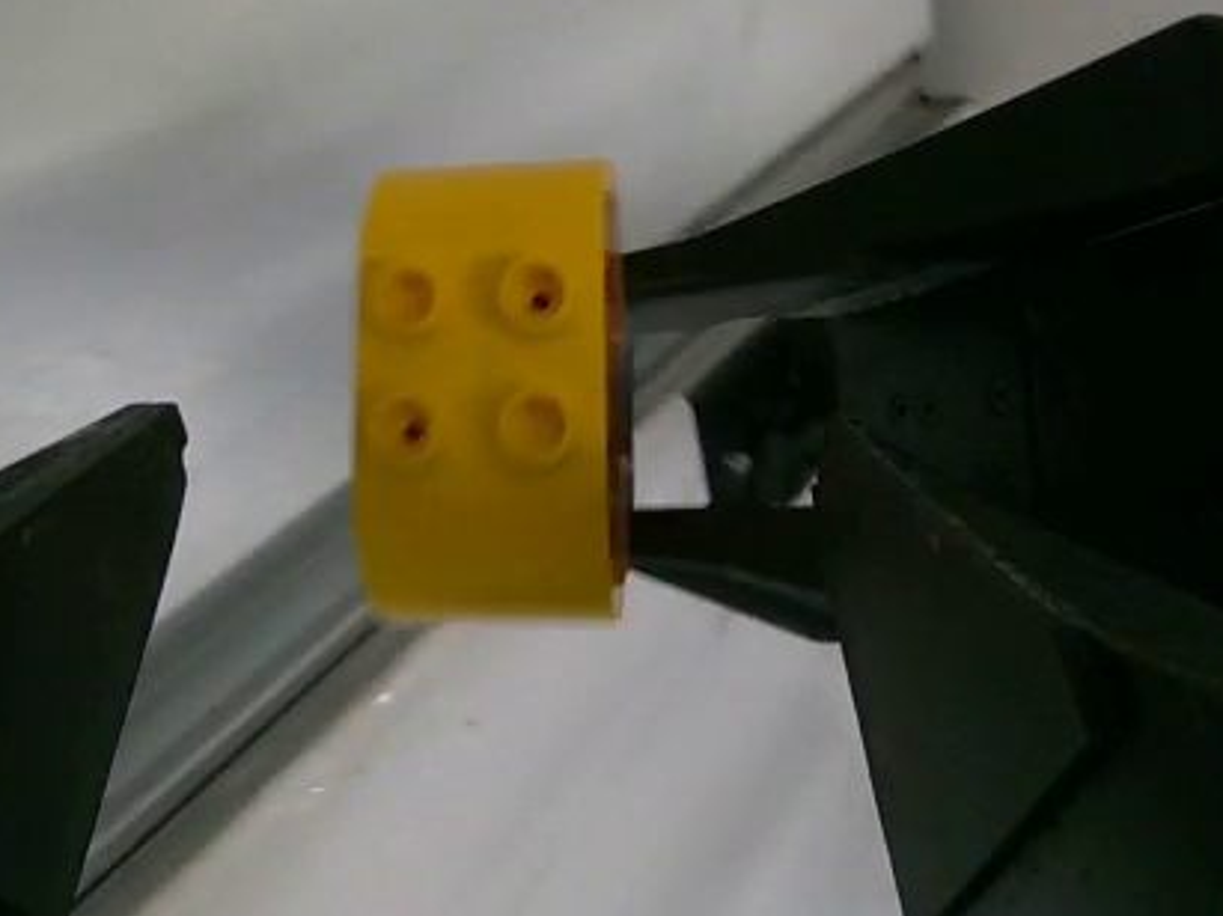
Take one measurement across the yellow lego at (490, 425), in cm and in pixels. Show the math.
True size ≈ 5.9 cm
Edges: (490, 168), (490, 617)
Apparent size = 617 − 168 = 449 px
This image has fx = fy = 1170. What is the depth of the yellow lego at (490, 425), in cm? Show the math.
Distance = focal length × true size ÷ apparent size = 1170 × 5.9 ÷ 449 = 15.4 cm
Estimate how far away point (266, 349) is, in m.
0.35
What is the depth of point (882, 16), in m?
0.68
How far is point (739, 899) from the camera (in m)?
0.62
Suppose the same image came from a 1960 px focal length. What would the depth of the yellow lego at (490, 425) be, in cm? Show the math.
Distance = focal length × true size ÷ apparent size = 1960 × 5.9 ÷ 449 = 25.8 cm
